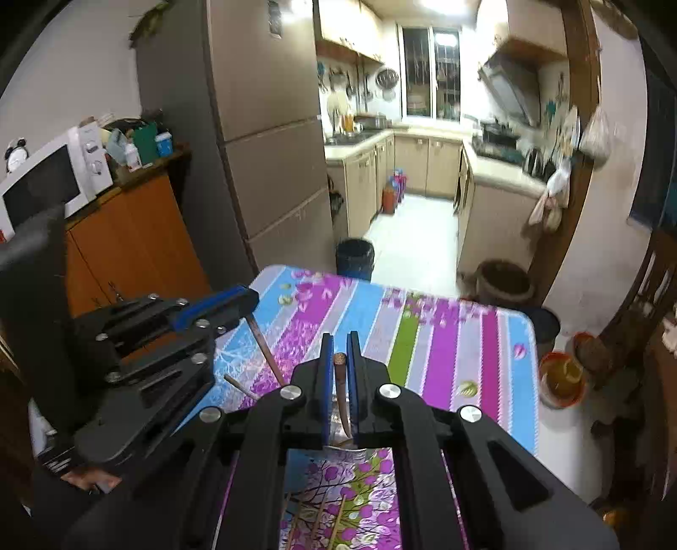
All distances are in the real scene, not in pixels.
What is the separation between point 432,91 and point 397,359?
340.3cm

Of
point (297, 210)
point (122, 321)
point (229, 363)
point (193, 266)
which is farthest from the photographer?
point (297, 210)

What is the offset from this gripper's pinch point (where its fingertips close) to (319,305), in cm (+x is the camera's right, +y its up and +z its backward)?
(-5.3, -2.9, -52.4)

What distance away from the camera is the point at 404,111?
9.012 feet

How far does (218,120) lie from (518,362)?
1022mm

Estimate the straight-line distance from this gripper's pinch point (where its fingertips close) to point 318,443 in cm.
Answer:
6.4

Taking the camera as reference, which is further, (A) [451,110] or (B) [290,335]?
(A) [451,110]

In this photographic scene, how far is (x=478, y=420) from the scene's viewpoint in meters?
0.062

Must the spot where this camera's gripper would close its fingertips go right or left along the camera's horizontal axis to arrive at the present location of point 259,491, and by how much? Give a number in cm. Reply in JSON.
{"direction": "left", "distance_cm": 1.9}

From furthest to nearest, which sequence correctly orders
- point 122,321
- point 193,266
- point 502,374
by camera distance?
point 193,266, point 502,374, point 122,321

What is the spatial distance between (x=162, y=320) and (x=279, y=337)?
18.07 inches

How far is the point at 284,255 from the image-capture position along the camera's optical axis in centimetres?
108.9

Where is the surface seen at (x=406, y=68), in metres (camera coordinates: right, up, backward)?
(0.840, 2.666, -2.395)

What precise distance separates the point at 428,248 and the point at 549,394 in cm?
151.5

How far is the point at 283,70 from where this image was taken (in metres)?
0.720

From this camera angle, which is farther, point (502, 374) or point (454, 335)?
point (454, 335)

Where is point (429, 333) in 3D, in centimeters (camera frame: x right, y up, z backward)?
(20.3, -12.3, -55.9)

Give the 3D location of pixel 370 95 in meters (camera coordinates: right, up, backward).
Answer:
(0.386, 2.328, -2.666)

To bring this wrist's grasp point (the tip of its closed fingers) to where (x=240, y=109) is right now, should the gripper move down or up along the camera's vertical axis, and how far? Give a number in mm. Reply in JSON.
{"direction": "up", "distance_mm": 573}

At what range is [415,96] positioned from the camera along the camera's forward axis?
8.614 ft

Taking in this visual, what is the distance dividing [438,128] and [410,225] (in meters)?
1.459

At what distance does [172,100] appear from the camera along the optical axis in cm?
62.6

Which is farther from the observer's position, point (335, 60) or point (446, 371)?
point (335, 60)

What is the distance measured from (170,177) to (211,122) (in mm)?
413

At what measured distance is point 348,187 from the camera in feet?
5.599

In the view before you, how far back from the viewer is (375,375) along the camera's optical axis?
92 mm

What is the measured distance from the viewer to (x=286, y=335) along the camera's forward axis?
58.6cm
